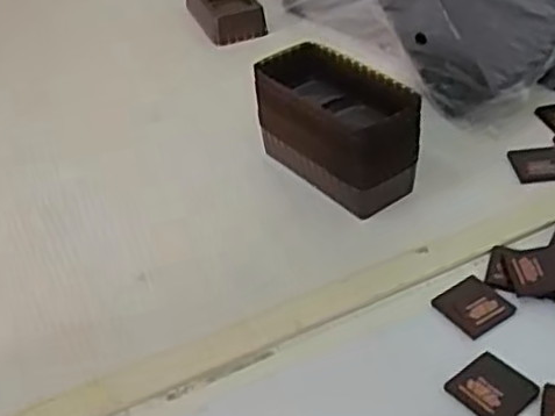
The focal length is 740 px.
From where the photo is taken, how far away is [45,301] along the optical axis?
1.470 ft

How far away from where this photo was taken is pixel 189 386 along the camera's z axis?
0.39 meters

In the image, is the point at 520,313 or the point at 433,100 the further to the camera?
the point at 433,100

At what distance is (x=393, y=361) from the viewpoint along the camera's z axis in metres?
0.39

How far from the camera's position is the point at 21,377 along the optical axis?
404mm

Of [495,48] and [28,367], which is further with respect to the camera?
[495,48]

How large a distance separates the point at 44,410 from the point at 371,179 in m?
0.23

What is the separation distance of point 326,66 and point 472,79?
0.11 meters

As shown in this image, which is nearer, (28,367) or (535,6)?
(28,367)

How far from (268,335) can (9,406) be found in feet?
0.47

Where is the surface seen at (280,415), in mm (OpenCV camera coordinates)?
(2, 105, 373)

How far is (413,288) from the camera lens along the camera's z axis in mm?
435

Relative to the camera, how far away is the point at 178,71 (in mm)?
745

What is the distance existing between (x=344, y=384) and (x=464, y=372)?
62mm

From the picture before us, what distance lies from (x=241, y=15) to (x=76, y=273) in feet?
1.11

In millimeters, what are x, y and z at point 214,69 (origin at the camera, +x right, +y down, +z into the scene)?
(-61, -136, 716)

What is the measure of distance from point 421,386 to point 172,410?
0.424ft

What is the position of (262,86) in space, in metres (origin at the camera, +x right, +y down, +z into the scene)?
(-0.010, -0.084, 0.508)

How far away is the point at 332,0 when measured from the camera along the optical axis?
64.4cm

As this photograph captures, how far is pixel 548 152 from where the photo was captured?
52.4 cm

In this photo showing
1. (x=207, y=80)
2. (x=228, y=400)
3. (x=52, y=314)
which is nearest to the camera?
(x=228, y=400)

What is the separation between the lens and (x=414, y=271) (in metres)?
0.45

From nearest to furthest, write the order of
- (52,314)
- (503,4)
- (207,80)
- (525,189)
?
(52,314) → (525,189) → (503,4) → (207,80)
